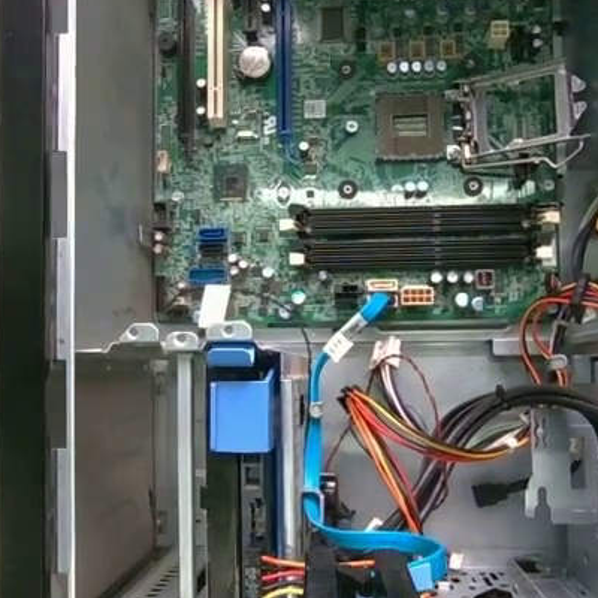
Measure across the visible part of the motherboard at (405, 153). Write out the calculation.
Actual span ≈ 24.5 cm
Opposite edges: (157, 153), (571, 153)
Apparent span = 571 − 157 = 414 px
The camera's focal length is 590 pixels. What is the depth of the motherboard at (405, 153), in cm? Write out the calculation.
Distance from the camera = focal length × actual span ÷ apparent span = 590 × 24.5 ÷ 414 = 34.9 cm
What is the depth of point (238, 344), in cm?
22.0
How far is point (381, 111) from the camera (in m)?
0.359
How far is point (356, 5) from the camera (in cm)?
36.3
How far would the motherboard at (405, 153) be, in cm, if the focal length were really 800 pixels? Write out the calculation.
Distance from the camera = focal length × actual span ÷ apparent span = 800 × 24.5 ÷ 414 = 47.3 cm
